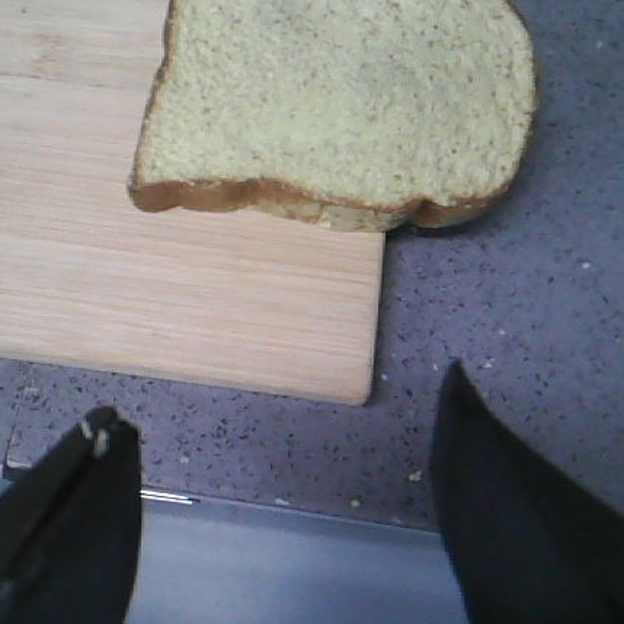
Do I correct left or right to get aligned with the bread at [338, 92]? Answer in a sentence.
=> Relative to my fingers, the bread at [338, 92] is on my right.
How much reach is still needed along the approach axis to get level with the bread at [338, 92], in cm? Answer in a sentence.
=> Counting only the direction the gripper points, the bread at [338, 92] is ahead of the jaw tips by 17.3 cm.
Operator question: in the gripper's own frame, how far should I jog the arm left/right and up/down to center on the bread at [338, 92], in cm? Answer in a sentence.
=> To center the bread at [338, 92] on the tool axis, the gripper moves 2.2 cm right and 3.5 cm up.
